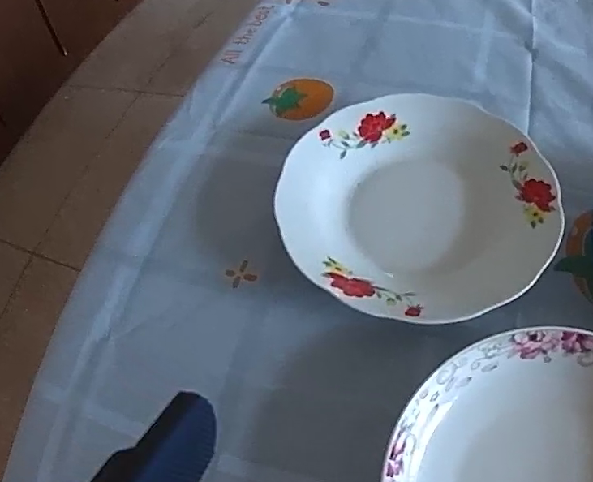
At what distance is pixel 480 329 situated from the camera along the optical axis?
0.268 meters

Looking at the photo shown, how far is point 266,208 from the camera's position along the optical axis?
341mm

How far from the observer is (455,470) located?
22.4 cm

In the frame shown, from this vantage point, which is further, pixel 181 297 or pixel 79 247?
pixel 79 247

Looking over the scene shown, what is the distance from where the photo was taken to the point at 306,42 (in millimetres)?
444

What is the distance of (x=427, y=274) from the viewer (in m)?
0.289

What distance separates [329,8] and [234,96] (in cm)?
15.6

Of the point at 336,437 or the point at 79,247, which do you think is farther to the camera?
the point at 79,247

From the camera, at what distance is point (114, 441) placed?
10.54 inches

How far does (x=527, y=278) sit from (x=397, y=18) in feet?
1.034

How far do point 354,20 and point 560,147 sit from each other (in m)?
0.240

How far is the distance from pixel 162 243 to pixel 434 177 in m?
0.194

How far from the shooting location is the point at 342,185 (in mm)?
332

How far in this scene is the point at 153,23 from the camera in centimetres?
208.0

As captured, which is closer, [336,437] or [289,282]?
[336,437]

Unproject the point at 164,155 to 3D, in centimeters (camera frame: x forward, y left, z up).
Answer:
(38.6, 10.8, 6.7)

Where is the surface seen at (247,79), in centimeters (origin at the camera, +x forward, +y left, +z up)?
(42.2, 4.7, 14.0)
